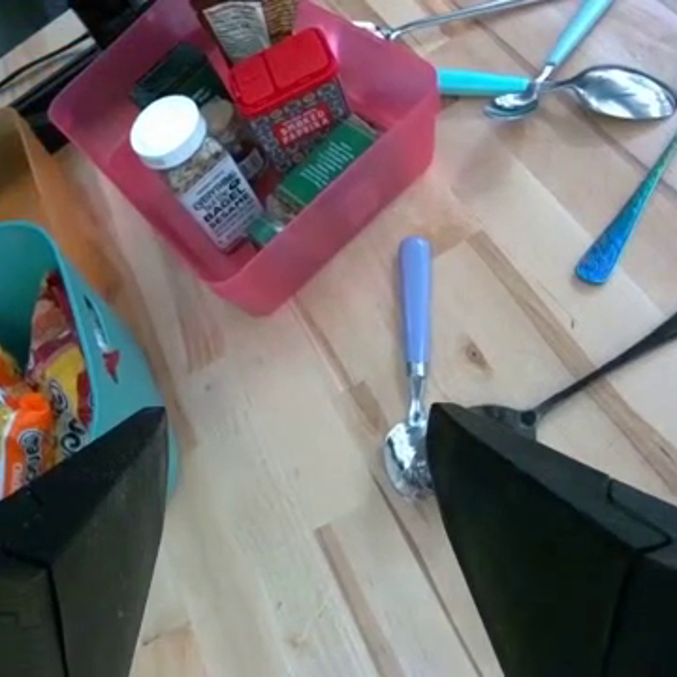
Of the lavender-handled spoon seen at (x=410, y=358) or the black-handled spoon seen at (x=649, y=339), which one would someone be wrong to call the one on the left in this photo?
the black-handled spoon
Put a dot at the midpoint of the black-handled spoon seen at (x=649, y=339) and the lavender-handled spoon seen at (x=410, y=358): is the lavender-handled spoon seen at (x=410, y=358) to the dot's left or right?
left
